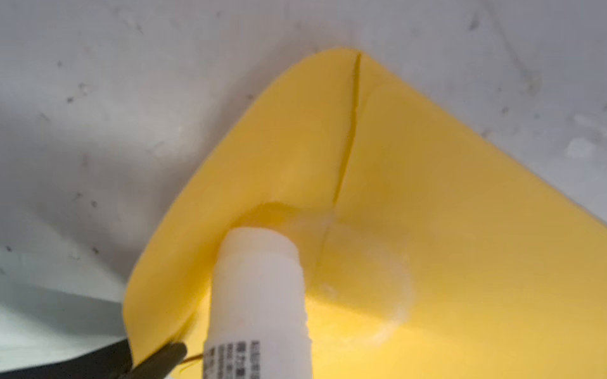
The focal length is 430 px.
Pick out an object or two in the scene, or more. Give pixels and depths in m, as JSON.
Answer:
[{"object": "glue stick", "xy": [258, 338], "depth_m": 0.087}, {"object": "yellow envelope", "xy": [474, 305], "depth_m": 0.118}]

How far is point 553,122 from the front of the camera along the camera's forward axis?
97 mm

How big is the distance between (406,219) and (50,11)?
9.0 cm

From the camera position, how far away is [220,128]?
9.9 centimetres

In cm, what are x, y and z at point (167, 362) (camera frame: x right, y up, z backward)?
(-3.8, -4.5, -11.1)

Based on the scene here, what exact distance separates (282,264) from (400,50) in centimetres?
4.9

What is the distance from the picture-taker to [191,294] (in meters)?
0.115

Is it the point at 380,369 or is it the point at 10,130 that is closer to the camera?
the point at 10,130

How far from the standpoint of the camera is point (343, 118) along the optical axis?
96mm

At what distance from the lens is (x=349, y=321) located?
123 mm

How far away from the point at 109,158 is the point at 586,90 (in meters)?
0.104

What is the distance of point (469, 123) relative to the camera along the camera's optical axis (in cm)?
9.7

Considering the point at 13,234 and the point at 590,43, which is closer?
the point at 590,43

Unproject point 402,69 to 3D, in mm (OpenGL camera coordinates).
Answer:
(19, 22, -93)

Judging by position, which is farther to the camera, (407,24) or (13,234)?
(13,234)

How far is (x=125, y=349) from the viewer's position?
0.105 metres

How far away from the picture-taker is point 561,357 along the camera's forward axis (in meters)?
0.125

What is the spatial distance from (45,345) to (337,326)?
102 mm
